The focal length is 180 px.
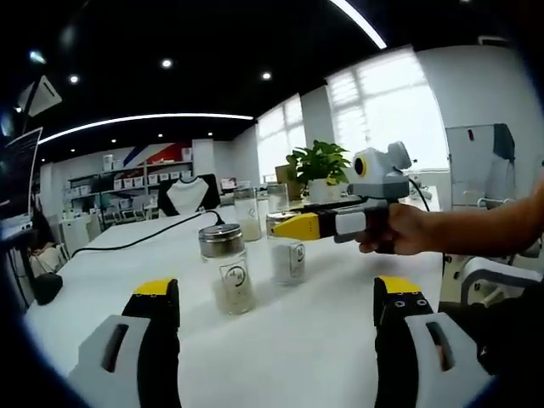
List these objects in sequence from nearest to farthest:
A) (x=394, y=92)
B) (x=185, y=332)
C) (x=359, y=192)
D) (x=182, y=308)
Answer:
(x=185, y=332), (x=182, y=308), (x=359, y=192), (x=394, y=92)

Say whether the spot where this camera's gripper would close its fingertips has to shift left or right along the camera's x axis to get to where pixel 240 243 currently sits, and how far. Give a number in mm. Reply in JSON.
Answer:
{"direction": "left", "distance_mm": 32}

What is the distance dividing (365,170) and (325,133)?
9.233 ft

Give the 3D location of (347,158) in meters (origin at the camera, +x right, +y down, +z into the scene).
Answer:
(1.067, -0.669, 2.536)

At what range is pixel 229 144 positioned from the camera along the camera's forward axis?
17.731 feet

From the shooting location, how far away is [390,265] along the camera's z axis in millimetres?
203

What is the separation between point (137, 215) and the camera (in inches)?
120.64

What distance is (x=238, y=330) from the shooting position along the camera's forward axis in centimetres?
12.9

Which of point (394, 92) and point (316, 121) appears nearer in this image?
point (394, 92)

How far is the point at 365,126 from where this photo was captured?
85.80 inches

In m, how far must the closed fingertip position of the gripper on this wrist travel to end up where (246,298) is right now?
0.063

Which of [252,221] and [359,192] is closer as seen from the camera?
[359,192]

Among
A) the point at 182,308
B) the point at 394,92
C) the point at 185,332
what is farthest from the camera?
the point at 394,92

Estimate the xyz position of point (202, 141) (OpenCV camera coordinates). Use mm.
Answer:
(-2257, -1828, 4833)

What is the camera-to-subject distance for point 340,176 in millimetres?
1018

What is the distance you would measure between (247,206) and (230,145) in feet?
18.181

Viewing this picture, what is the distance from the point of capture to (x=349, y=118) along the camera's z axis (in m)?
2.347

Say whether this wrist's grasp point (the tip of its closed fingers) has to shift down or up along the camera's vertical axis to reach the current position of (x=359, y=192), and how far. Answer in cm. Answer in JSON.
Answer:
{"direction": "up", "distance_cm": 6.4}

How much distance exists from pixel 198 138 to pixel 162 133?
1.144 meters

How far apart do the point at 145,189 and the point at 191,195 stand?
12.832ft

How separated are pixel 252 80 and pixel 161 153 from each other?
333.0cm

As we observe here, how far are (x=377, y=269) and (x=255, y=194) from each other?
0.978 feet

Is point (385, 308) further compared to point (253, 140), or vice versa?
point (253, 140)

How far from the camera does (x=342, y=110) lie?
2.414 meters

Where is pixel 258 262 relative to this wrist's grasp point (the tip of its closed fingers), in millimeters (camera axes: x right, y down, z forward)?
(-29, 49, 160)

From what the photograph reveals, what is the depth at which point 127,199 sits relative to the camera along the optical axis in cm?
347.7

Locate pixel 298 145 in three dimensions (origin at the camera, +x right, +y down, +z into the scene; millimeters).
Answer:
(407, -1086, 3306)
